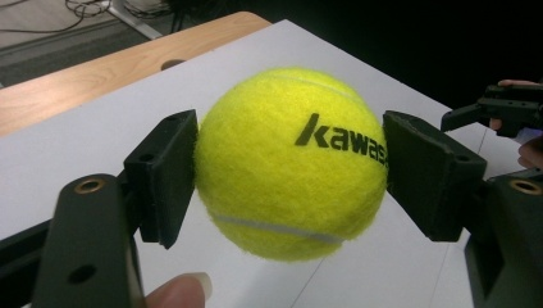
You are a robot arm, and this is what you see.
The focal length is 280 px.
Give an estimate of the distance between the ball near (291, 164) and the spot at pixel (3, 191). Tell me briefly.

Best guess: 284 millimeters.

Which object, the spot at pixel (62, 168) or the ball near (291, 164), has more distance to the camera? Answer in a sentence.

The spot at pixel (62, 168) sits farther back.

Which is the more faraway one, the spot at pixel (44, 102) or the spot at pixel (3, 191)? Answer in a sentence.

The spot at pixel (44, 102) sits farther back.

